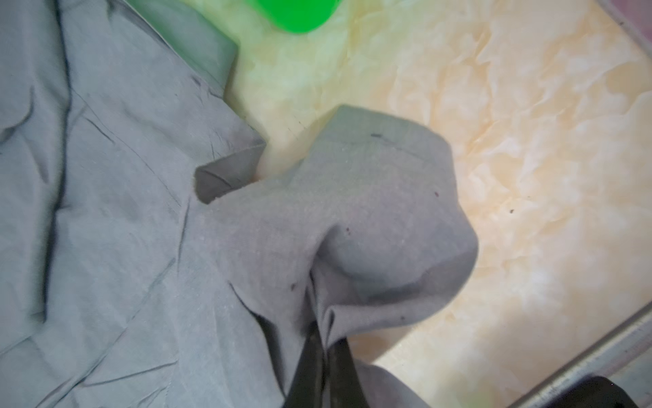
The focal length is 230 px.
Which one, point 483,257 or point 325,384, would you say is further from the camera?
point 483,257

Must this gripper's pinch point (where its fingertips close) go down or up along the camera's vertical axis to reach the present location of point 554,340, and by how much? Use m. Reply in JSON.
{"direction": "down", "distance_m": 0.043}

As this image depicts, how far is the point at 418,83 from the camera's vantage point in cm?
17.9

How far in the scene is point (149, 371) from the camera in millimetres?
207

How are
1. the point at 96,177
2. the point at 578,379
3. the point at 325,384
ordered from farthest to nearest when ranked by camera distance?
the point at 96,177 → the point at 578,379 → the point at 325,384

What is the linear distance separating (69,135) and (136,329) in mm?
172

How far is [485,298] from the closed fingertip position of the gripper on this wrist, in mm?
149

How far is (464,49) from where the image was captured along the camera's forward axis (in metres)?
0.174

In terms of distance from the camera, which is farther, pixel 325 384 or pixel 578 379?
pixel 578 379

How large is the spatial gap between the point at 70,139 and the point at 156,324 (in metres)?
0.171

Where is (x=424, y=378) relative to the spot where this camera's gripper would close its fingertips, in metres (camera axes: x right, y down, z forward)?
(0.081, 0.078, 0.086)

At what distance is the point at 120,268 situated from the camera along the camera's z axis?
19.9cm

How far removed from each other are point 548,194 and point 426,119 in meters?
0.102

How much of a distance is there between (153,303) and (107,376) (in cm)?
8.4

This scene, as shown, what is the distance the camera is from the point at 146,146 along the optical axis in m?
0.193

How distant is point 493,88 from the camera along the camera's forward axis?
0.564ft

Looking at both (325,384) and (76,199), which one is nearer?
(325,384)

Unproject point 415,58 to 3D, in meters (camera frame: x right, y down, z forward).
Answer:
(0.072, -0.107, 0.179)

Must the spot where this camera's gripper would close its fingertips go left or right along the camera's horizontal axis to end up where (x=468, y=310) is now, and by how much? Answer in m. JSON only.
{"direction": "right", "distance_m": 0.112}

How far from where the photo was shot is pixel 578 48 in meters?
0.164

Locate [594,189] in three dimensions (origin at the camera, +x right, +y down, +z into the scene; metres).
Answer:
(0.195, -0.011, 0.164)

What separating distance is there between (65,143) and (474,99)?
1.137 ft

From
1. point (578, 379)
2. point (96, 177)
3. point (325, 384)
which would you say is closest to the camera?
point (325, 384)

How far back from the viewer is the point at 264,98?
0.194 metres

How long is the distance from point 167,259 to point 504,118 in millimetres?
290

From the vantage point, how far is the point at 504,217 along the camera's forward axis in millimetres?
172

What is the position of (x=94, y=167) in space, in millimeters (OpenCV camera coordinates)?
(-202, -31, 200)
